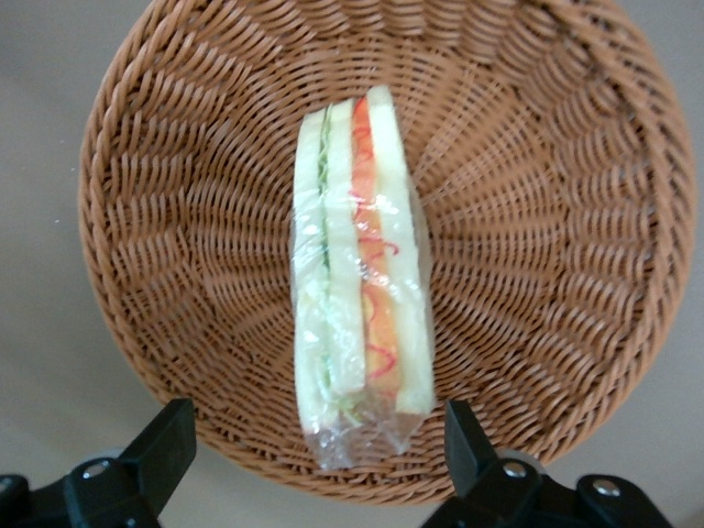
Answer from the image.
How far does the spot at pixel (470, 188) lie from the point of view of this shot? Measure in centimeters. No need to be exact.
23 centimeters
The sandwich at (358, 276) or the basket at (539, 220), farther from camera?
the basket
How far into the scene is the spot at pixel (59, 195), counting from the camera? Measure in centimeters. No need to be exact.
28 centimeters
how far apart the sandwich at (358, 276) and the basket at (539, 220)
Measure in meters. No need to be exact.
0.13 meters
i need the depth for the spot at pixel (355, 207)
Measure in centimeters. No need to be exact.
16 centimeters
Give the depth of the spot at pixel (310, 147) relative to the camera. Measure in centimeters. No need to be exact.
19 centimeters
